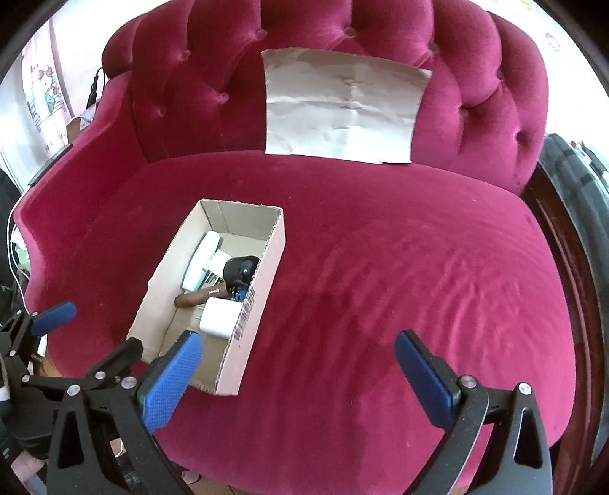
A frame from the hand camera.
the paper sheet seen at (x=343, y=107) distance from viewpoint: 38.5 cm
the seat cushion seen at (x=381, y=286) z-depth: 29.0 cm
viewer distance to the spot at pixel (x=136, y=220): 38.0 cm
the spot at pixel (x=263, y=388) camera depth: 23.1 cm
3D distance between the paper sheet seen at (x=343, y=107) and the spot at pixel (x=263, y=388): 49.1 cm
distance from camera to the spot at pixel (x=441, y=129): 37.4 cm
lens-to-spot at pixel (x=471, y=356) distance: 23.0 cm
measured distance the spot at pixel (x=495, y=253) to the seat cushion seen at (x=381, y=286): 23.9 cm
